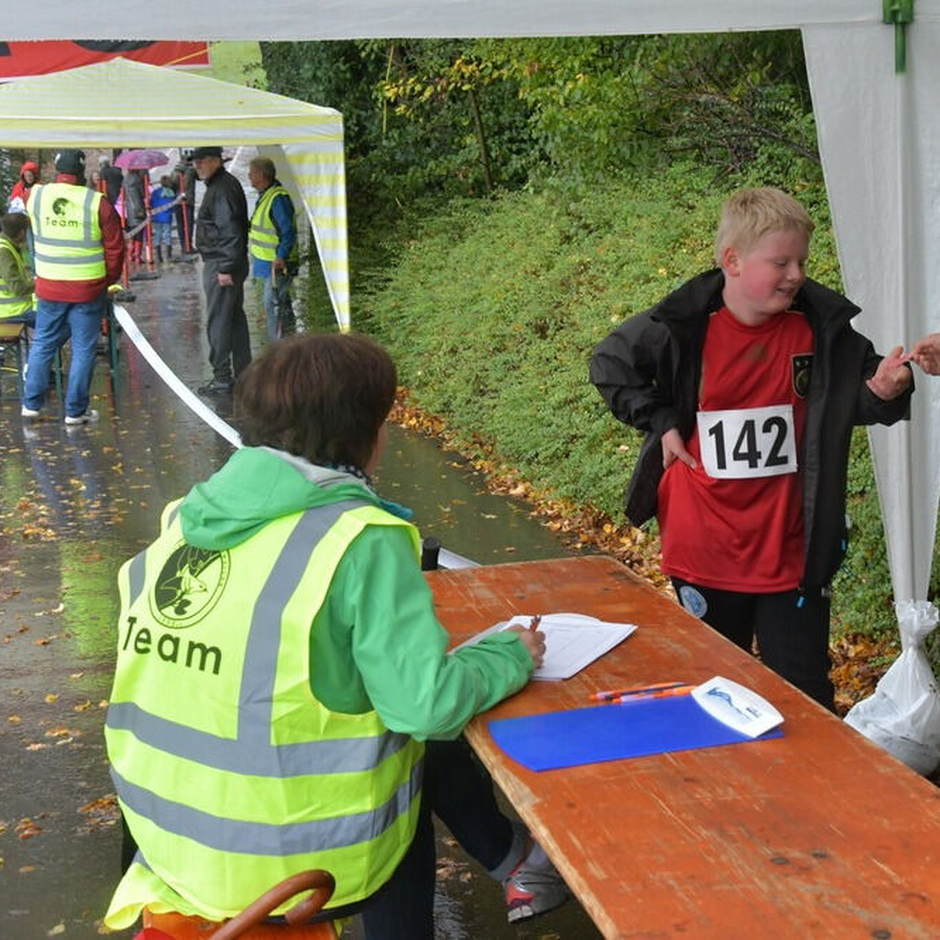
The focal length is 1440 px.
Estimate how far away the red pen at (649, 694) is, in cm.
288.5
